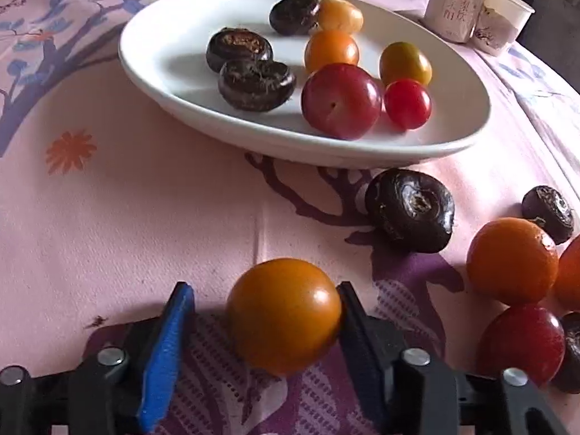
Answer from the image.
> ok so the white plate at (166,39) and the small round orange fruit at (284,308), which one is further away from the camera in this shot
Farther: the white plate
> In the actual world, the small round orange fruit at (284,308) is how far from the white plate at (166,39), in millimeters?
Estimated: 208mm.
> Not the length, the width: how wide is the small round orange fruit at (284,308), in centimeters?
About 3.6cm across.
